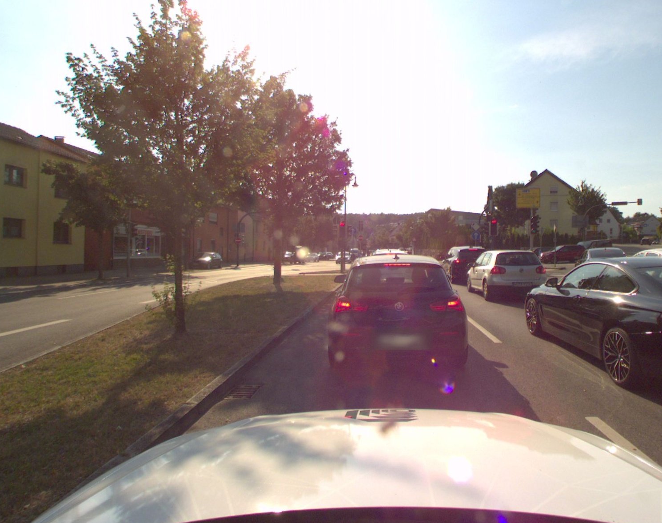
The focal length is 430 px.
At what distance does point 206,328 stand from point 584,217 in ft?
178

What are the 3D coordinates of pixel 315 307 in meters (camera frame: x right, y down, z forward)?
(-0.31, 1.13, 10.94)

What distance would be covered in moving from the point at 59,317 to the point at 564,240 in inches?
2180

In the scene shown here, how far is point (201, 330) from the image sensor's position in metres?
7.77

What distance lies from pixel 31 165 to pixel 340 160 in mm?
19014

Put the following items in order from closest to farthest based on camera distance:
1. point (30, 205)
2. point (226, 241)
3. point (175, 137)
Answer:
1. point (175, 137)
2. point (30, 205)
3. point (226, 241)

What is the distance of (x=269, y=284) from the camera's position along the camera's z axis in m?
18.0

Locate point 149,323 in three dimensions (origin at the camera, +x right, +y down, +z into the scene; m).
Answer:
(-3.49, 1.18, 8.92)

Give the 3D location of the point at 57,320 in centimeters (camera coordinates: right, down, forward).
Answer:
(-605, 129, 1047)

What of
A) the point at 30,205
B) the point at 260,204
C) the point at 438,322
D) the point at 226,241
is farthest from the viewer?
the point at 226,241

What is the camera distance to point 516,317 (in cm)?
899

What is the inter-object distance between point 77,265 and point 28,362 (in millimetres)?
26550

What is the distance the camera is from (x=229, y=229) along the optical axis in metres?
55.3

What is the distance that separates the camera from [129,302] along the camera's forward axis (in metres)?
13.8

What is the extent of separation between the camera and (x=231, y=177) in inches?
284

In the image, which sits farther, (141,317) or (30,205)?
(30,205)

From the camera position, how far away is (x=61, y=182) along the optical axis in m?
22.2

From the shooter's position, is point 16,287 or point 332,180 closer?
point 332,180

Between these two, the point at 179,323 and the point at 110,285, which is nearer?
the point at 179,323

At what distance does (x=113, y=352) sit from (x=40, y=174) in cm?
2453

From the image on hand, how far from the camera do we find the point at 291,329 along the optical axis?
321 inches

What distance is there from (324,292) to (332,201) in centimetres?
427

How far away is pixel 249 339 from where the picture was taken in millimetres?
7007
